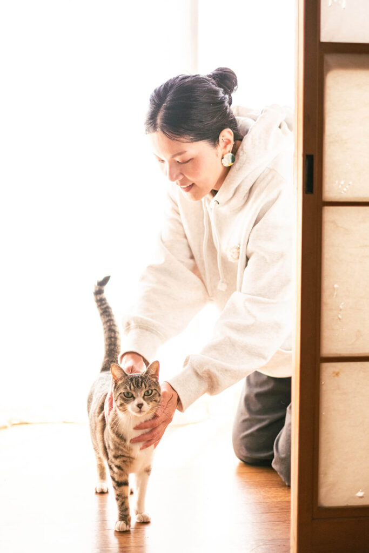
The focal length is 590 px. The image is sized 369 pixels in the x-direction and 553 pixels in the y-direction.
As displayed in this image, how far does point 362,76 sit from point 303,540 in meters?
1.08

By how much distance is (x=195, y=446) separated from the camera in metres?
2.39

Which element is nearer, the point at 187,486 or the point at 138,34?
the point at 187,486

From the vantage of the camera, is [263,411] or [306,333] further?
[263,411]

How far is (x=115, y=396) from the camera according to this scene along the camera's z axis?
1592 millimetres

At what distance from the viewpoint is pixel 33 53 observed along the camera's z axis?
8.36 feet

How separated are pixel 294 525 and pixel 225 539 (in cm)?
25

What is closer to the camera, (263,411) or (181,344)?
(263,411)

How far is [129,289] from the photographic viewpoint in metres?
2.64

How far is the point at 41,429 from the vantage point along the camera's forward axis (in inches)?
102

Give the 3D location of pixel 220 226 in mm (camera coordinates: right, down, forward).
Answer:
(119, -166, 1947)

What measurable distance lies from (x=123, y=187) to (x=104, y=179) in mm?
89

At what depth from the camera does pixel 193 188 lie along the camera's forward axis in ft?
5.91

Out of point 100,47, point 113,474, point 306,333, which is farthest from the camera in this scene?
point 100,47

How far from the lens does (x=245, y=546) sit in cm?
154

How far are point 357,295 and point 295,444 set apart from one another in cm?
38

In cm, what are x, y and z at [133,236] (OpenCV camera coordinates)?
(-23, -18, 265)

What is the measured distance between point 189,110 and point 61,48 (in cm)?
115

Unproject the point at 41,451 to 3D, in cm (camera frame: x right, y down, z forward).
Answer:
(-56, 68, 232)

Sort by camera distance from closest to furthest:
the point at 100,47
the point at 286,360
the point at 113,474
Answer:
the point at 113,474 → the point at 286,360 → the point at 100,47

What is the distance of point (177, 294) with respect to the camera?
1.98m

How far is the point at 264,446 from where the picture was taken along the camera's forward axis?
217 cm

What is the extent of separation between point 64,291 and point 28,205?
40cm
